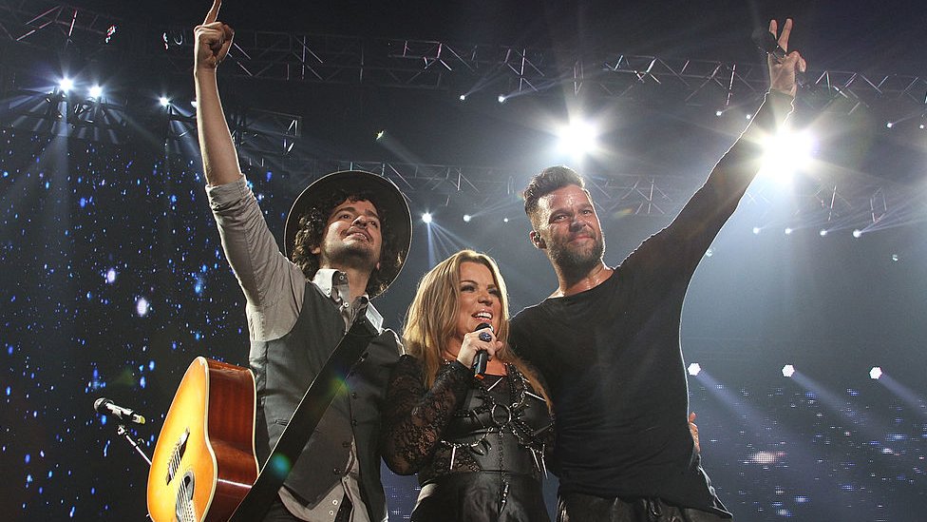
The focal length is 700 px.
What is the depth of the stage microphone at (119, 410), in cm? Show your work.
Opposite edges: (94, 402), (145, 423)
Physical size across the view: about 26.8 cm
Apparent size = sqrt((145 - 94)^2 + (423 - 402)^2) = 55 px
Distance from the camera = focal length * physical size / apparent size = 700 * 26.8 / 55 = 341.1 cm
